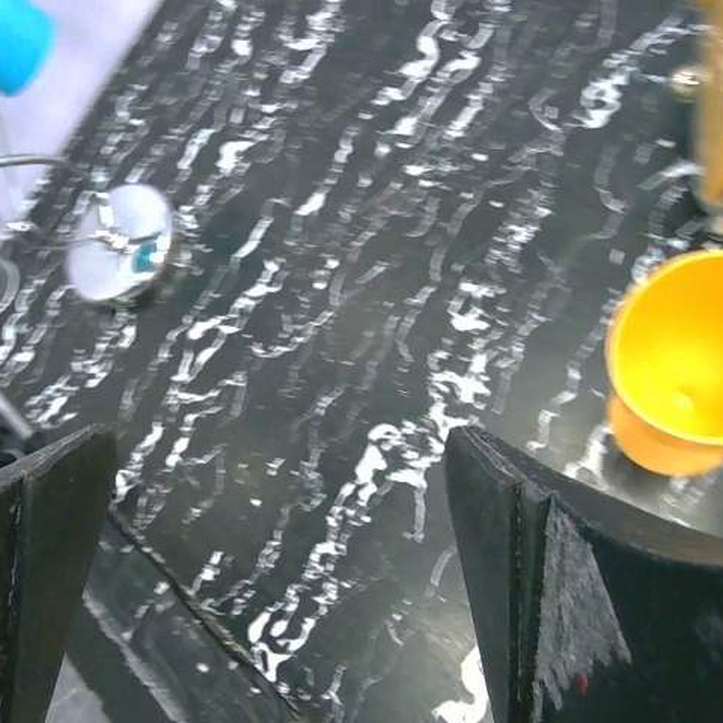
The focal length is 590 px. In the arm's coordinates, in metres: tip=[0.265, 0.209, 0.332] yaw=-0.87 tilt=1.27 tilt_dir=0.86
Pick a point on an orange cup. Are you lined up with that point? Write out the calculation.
Orange cup: pixel (699, 335)
Spot straight below the gripper: (493, 528)
Gap right in the image ≈ 0.130 m
Gap up in the image ≈ 0.080 m
Image right, in the arm's axes = (cos(yaw), sin(yaw)) = (cos(-0.87), sin(-0.87)) = (0.645, -0.764)
Image up, in the arm's axes = (-sin(yaw), cos(yaw)) = (0.764, 0.645)
Move = gap right × image right + gap up × image up = 0.130 × (0.645, -0.764) + 0.080 × (0.764, 0.645) = (0.145, -0.048) m
Target = tip + move = (0.265, 0.209) + (0.145, -0.048) = (0.410, 0.161) m
Distance to move = √(0.145² + (-0.048)²) = 0.153 m
Lined up (within 0.02 m)? 0.153 ≥ 0.02, so no
